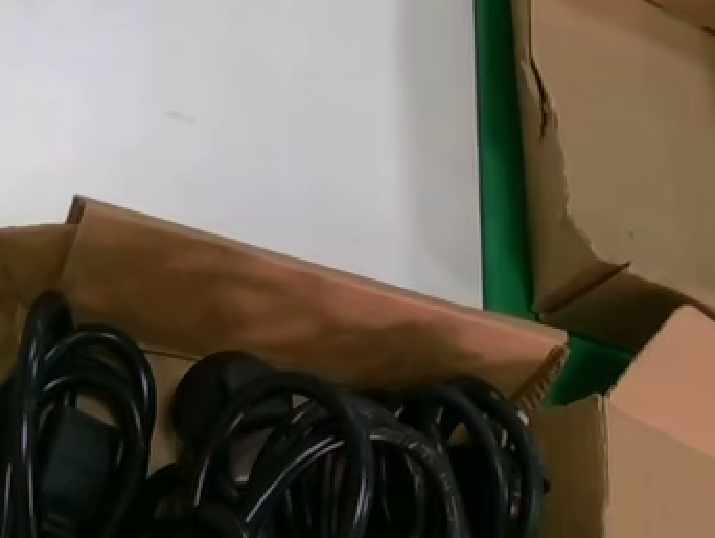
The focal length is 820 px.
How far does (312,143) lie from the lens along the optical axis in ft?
1.145

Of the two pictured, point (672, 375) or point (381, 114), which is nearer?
point (672, 375)

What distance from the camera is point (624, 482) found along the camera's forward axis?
28.8 centimetres

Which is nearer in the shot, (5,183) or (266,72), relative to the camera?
(5,183)

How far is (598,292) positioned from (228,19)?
0.632 ft

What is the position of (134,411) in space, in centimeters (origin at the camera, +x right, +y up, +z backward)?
(-6.7, -4.3, -24.0)

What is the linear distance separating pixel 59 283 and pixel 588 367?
0.232m

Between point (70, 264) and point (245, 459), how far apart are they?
0.249ft

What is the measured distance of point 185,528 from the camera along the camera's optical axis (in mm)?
199

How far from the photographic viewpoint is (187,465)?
0.231m

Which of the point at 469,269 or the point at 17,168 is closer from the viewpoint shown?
the point at 17,168

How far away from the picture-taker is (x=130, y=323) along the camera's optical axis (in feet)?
0.837

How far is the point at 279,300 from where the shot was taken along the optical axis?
25.6 centimetres

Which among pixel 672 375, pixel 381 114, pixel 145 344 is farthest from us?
pixel 381 114

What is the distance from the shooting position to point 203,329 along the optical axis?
26.3cm

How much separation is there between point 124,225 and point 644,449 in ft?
0.658

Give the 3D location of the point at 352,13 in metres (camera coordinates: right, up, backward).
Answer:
(-0.003, 0.120, -0.396)

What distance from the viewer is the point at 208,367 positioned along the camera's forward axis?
0.237 metres

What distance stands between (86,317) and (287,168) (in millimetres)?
117

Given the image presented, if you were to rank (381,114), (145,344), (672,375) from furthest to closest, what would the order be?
(381,114), (672,375), (145,344)

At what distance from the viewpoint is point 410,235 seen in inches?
13.89

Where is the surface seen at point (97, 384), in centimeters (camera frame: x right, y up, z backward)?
(-7.8, -3.5, -23.9)

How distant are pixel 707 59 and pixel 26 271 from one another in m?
0.437
